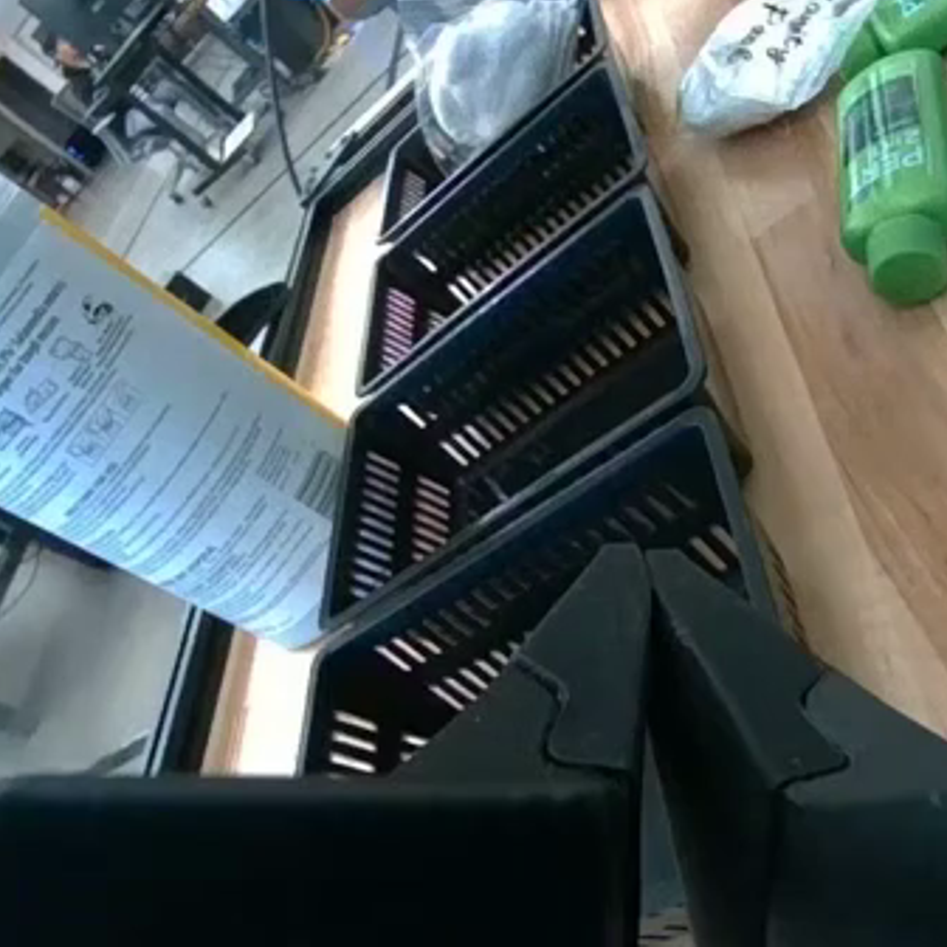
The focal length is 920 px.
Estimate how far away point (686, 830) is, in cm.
8.3
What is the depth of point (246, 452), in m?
0.362
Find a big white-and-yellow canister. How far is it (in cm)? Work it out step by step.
Position in the image: (80, 412)
Opposite edges: (42, 528), (162, 292)
Size in the image = √((162 − 42)² + (528 − 292)²) = 265 px
Real size ≈ 10.0 cm
Depth = focal length × real size / size in the image = 920 × 10.0 / 265 = 34.7 cm
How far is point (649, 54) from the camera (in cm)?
51.4
